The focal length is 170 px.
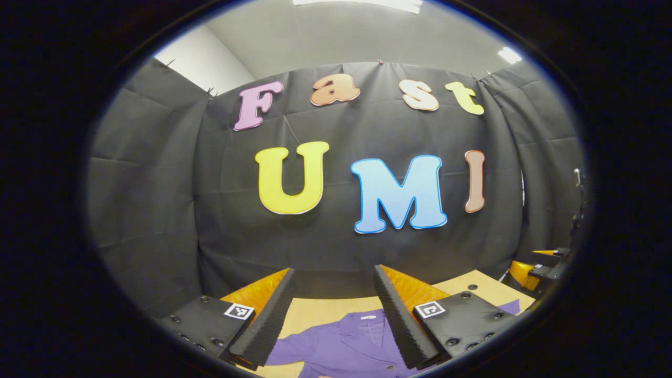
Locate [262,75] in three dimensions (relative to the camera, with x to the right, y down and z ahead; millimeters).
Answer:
(-1289, -2330, 2017)

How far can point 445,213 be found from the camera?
63.5 centimetres

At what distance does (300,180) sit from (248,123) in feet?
1.79

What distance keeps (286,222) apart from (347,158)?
415 mm

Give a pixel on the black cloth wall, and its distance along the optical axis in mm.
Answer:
[336,247], 680 mm

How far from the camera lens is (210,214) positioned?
0.77 m

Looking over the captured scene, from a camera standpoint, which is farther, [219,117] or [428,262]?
[219,117]

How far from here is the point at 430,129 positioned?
2.149 ft

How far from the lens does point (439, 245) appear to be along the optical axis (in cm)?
63.5

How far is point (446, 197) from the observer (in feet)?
2.08

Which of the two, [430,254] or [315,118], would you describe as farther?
[315,118]

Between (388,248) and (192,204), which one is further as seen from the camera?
(192,204)

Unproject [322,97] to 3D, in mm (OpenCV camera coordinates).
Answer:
(-72, -578, 767)

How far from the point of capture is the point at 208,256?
75.3 cm

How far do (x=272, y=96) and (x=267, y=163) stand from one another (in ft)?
1.62

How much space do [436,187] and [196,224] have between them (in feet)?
4.46

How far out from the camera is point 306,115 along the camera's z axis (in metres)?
0.77

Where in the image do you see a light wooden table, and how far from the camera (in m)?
(315,312), 0.559 m

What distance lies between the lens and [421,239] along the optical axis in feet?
2.10

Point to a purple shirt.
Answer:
(346, 344)
